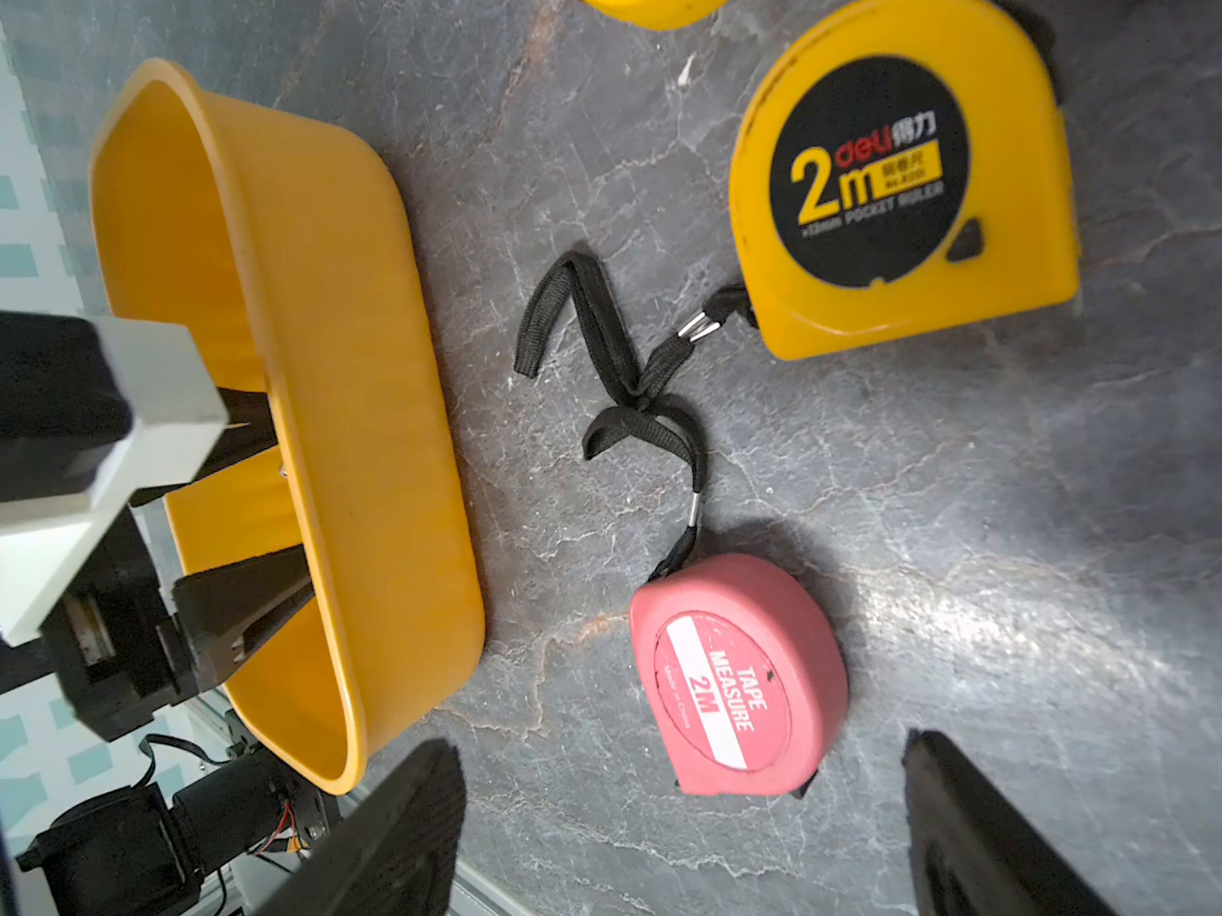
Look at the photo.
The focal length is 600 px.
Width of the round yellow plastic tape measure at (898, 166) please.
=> 5.6 centimeters
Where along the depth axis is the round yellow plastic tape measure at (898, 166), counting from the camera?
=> 10.2 centimeters
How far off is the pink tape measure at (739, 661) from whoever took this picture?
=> 15.4 centimeters
